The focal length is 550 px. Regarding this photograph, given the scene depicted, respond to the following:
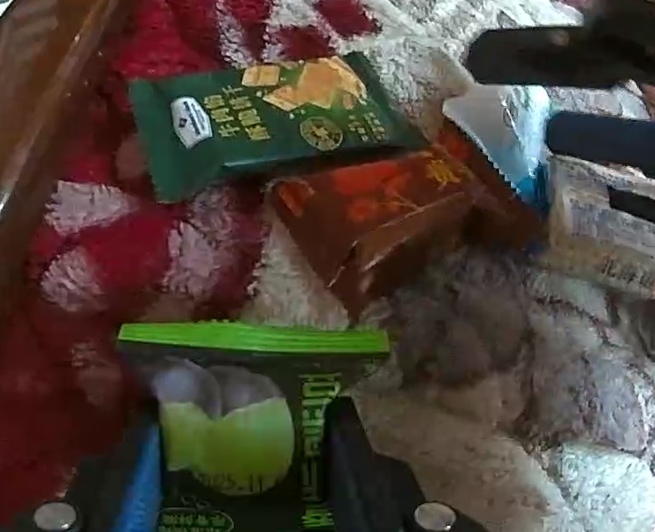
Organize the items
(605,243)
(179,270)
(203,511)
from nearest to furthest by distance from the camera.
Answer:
(203,511), (179,270), (605,243)

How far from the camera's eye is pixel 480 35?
159mm

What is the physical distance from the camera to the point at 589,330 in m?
0.188

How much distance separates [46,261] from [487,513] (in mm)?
150

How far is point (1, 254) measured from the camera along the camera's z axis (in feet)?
0.440

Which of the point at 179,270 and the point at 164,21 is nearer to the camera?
the point at 179,270

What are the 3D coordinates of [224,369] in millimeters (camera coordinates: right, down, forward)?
(-21, 22, 111)

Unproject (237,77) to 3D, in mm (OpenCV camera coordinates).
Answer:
(-31, -67, 183)

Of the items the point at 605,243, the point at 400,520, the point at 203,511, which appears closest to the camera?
the point at 400,520

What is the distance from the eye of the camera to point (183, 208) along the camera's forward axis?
162mm

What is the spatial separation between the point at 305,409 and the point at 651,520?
0.162 meters

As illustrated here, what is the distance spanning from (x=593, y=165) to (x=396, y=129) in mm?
81

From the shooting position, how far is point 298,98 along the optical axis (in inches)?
7.12

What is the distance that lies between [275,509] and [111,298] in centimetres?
7.4

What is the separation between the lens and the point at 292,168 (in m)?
0.168

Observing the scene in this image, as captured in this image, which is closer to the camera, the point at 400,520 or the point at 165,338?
the point at 400,520

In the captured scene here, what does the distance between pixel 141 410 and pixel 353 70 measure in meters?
0.150

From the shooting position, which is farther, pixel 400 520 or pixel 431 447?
pixel 431 447

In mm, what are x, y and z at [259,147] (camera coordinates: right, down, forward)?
(-21, -37, 165)

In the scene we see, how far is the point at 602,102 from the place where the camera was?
29.4 cm

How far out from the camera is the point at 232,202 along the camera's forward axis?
0.537 ft

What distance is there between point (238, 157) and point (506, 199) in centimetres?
8.4

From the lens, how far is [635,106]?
0.316 m
